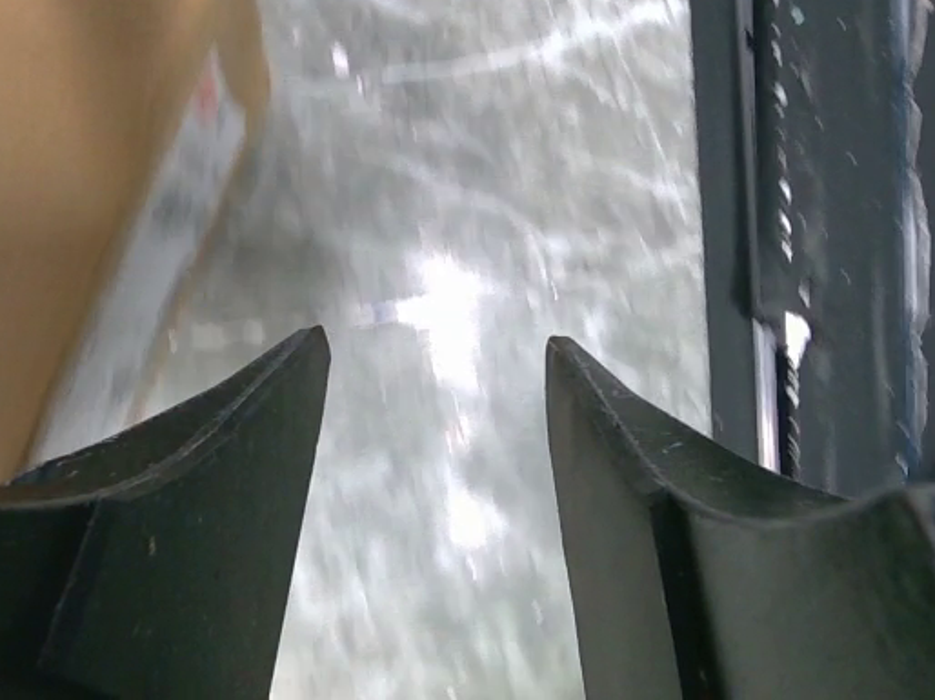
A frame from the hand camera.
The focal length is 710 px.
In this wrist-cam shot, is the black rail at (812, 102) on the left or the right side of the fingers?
Right, no doubt.
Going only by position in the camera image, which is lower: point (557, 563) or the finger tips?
In the camera image, point (557, 563) appears lower than the finger tips.
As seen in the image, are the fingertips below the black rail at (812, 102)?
Yes.
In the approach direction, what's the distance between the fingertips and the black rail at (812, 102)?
Approximately 15.6 centimetres.
